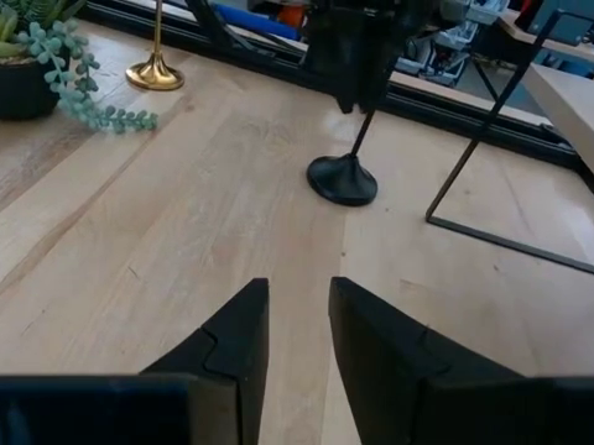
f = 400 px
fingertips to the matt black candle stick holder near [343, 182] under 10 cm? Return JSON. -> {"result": false}
